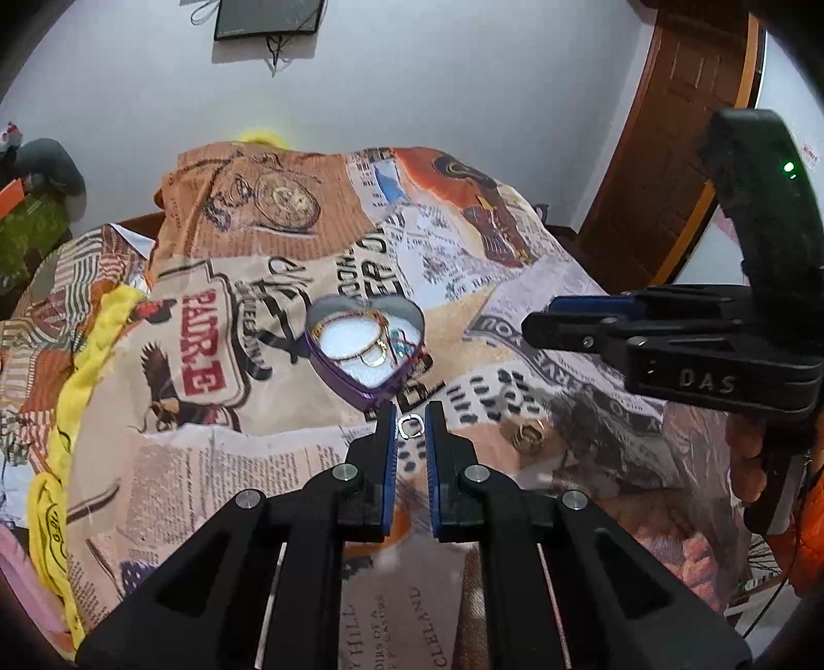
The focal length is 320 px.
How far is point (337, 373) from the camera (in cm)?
23.0
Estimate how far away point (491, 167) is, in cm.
151.6
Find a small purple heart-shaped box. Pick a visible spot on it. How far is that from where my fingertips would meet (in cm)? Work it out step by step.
Where the fingertips would meet: at (413, 414), depth ≈ 13.1 cm
Small purple heart-shaped box: at (361, 396), depth ≈ 22.6 cm
Ahead = object depth − fingertip depth = 22.6 − 13.1 = 9.5 cm
Right of the fingertips ≈ -3.8 cm
Down from the fingertips ≈ 1.2 cm
Total distance = √(ahead² + right² + down²) = √(9.5² + (-3.8)² + 1.2²) = 10.3 cm
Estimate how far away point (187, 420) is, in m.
0.18
